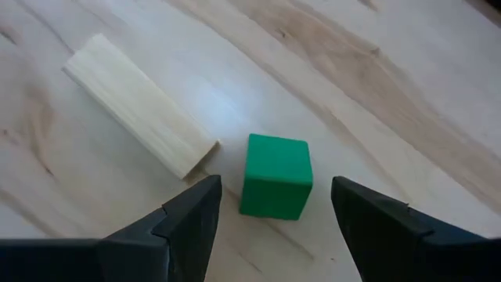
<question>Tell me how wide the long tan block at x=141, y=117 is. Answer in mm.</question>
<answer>Approx. 25 millimeters.</answer>
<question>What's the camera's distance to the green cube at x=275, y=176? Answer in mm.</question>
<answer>Approx. 110 millimeters.</answer>
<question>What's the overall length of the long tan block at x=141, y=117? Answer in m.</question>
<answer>Approx. 0.08 meters.</answer>
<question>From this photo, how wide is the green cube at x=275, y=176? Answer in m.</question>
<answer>Approx. 0.03 meters.</answer>
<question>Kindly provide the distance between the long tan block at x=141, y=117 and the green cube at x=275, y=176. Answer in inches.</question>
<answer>Approx. 3 inches.</answer>
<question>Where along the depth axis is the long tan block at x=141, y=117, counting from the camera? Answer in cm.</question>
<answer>Approx. 12 centimeters.</answer>
